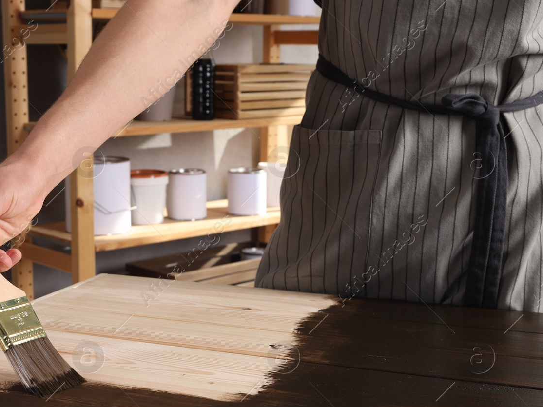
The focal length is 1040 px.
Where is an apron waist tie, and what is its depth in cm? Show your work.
Pixel: (487, 183)
Edge pixels: (443, 98), (496, 304)
Apparent size = √((496 − 443)² + (304 − 98)²) = 213 px
Actual size ≈ 33.0 cm
Distance = focal length × actual size / apparent size = 1040 × 33.0 / 213 = 161.1 cm
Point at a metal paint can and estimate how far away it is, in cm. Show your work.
Pixel: (108, 196)
Edge pixels: (102, 234), (114, 157)
Apparent size = √((114 − 102)² + (234 − 157)²) = 78 px
Actual size ≈ 18.7 cm
Distance = focal length × actual size / apparent size = 1040 × 18.7 / 78 = 249.3 cm
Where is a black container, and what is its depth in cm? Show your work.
Pixel: (203, 87)
Edge pixels: (202, 119), (208, 49)
Apparent size = √((208 − 202)² + (119 − 49)²) = 70 px
Actual size ≈ 18.2 cm
Distance = focal length × actual size / apparent size = 1040 × 18.2 / 70 = 270.4 cm
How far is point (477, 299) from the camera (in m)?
1.630
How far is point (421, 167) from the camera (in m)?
1.635
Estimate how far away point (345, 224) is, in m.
1.671
